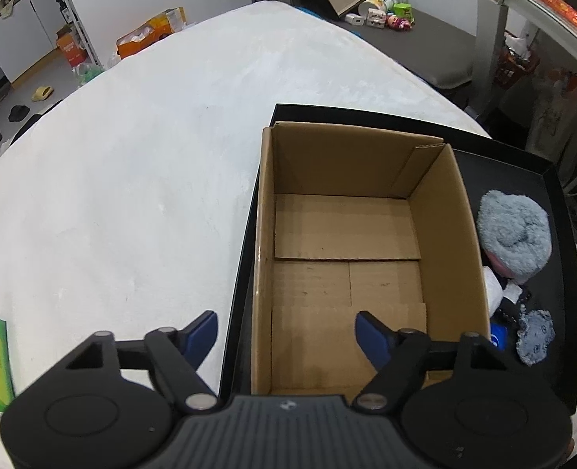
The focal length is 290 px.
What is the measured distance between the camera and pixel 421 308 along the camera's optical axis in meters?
0.223

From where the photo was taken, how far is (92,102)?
386 millimetres

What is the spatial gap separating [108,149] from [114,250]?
0.525 ft

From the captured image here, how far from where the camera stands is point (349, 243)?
0.823 feet

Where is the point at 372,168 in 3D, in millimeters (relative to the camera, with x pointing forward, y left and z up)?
(239, -72, 57)

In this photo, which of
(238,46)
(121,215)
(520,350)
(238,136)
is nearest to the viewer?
(520,350)

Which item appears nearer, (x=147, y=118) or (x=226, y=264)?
(x=226, y=264)

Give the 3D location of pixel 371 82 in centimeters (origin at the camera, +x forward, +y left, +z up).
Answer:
(36.4, -11.8, 21.7)

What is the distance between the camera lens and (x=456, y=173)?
0.617 ft

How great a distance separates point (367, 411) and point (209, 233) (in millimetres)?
238

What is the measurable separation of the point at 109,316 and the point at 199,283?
0.327 ft

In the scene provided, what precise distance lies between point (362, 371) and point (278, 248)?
0.411 feet

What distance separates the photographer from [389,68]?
376 millimetres

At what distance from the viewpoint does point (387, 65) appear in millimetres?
379

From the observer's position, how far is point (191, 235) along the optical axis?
26.9 cm

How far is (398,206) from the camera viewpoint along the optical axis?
0.268 m

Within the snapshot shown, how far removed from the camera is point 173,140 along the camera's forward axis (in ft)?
1.075

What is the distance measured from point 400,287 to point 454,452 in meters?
0.210

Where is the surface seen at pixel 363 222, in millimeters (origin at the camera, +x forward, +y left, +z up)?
(260, -68, 11)

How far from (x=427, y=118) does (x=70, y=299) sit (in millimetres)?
476

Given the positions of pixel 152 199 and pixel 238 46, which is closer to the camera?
pixel 152 199

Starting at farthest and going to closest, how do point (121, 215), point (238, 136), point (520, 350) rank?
point (238, 136) > point (121, 215) > point (520, 350)

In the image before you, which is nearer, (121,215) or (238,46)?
(121,215)
